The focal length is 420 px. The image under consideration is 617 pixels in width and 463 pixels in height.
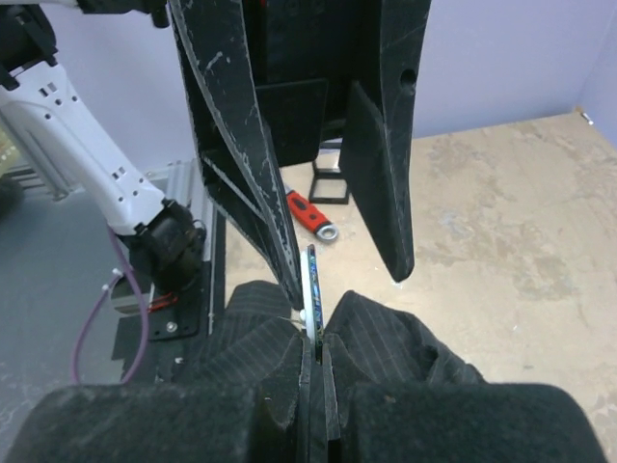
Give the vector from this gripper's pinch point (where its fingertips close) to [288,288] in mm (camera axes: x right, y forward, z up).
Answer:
(-11, 14, 16)

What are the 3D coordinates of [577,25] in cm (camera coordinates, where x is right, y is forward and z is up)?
(47.2, 71.0, 36.0)

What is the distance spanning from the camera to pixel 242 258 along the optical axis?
0.67 meters

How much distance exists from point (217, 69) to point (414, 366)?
1.100 ft

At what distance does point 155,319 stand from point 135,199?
0.18 metres

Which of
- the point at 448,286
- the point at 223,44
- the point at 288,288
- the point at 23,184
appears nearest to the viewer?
the point at 223,44

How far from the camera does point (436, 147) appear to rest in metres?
0.79

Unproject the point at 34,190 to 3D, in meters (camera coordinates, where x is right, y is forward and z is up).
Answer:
(-0.544, 0.846, 0.081)

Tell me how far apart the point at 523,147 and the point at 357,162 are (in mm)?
693

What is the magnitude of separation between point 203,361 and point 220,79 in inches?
18.61

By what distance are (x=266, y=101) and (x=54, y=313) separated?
61.7 centimetres

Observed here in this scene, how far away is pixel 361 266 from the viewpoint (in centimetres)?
62.5

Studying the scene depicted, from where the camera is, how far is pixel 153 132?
789 mm

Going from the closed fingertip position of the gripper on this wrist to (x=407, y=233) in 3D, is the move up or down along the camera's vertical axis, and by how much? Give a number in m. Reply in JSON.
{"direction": "up", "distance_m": 0.037}

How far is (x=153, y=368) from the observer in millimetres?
549

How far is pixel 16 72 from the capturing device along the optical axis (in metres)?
0.41

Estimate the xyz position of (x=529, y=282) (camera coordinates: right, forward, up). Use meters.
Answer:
(0.308, 0.567, -0.070)

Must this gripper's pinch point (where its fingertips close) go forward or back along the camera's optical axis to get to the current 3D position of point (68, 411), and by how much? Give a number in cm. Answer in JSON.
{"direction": "back", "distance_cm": 11.3}

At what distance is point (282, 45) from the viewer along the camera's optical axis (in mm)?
153

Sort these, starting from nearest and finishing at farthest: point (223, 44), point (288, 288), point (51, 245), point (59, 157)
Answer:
point (223, 44) → point (288, 288) → point (59, 157) → point (51, 245)

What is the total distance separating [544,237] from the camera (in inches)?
24.17

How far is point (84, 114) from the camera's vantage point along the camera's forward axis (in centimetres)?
45.9

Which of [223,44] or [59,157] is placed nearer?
[223,44]

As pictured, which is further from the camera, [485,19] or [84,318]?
[485,19]

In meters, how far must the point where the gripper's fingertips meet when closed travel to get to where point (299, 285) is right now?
0.02

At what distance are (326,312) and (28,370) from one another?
41.2cm

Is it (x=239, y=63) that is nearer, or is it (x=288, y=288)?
(x=239, y=63)
